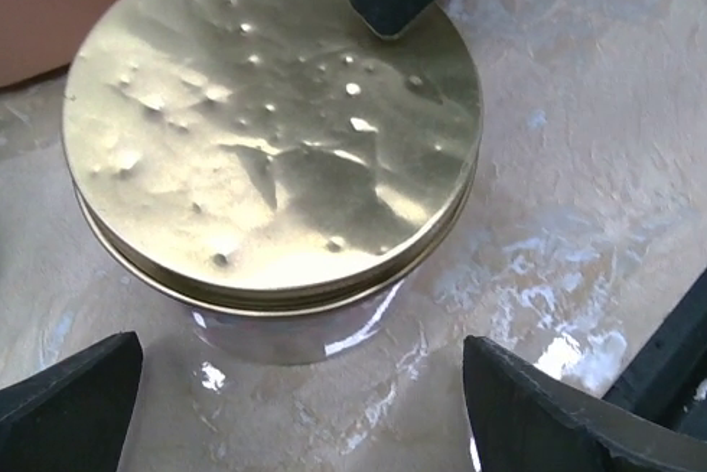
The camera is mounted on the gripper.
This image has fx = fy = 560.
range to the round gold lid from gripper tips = 0.062 meters
